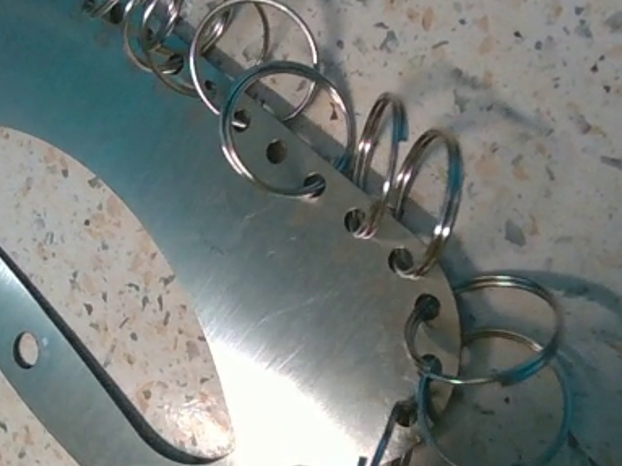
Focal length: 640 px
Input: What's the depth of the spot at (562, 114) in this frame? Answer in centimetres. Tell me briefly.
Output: Roughly 9.6 centimeters from the viewpoint.
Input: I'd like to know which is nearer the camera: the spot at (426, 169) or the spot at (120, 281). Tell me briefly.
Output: The spot at (426, 169) is in front.
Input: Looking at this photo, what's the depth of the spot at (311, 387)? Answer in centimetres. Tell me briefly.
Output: 10.9 centimeters.
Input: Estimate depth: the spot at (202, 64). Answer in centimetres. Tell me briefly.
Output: About 12.4 centimeters.
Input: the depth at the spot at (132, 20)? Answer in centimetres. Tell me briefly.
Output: Close to 13.4 centimeters.
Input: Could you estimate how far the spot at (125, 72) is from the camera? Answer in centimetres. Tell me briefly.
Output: Its depth is about 13.4 centimeters.
